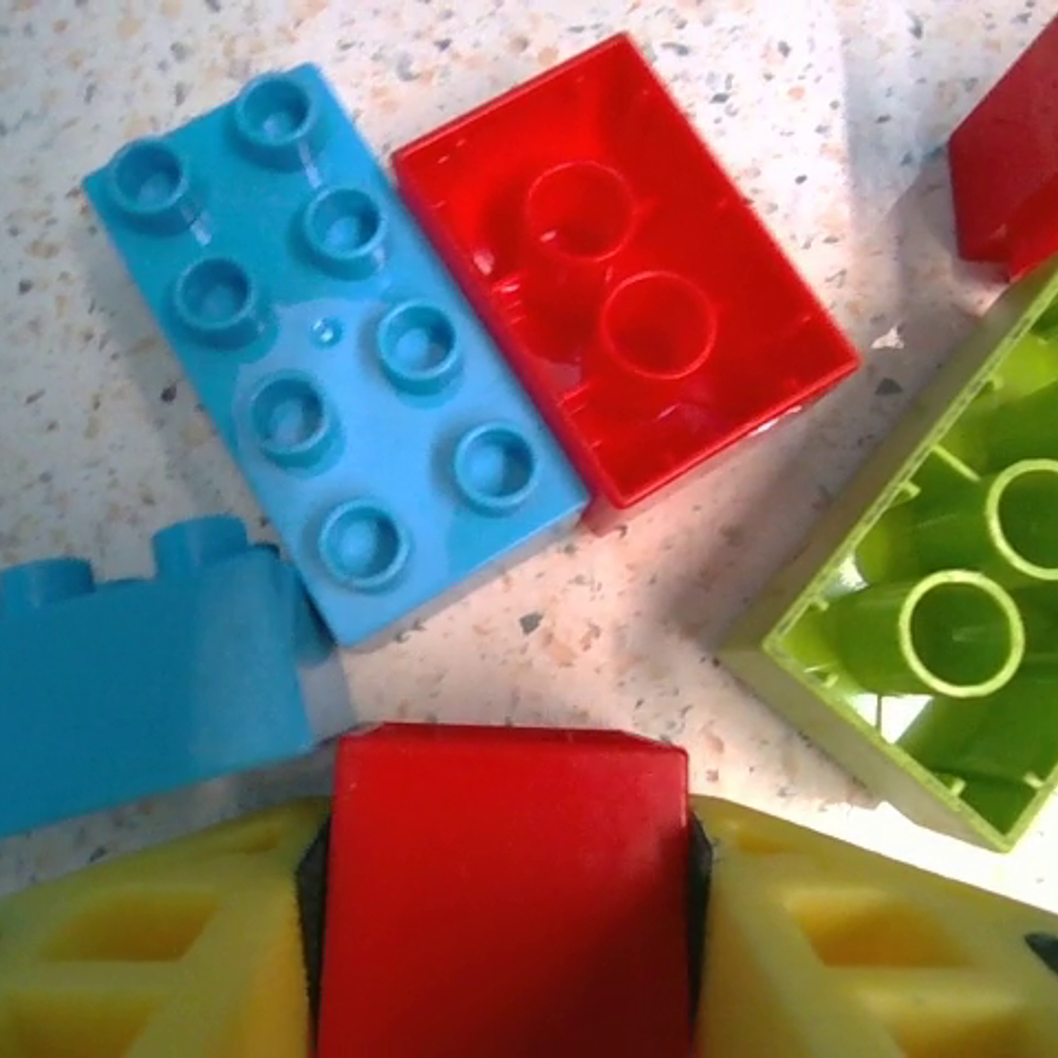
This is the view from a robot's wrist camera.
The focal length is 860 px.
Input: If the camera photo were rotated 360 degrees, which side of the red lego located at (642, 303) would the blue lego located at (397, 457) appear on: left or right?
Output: Left.
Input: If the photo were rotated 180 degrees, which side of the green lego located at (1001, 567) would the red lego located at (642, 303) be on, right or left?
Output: Right.
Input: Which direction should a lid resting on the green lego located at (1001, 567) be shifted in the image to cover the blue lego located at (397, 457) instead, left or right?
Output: Left.
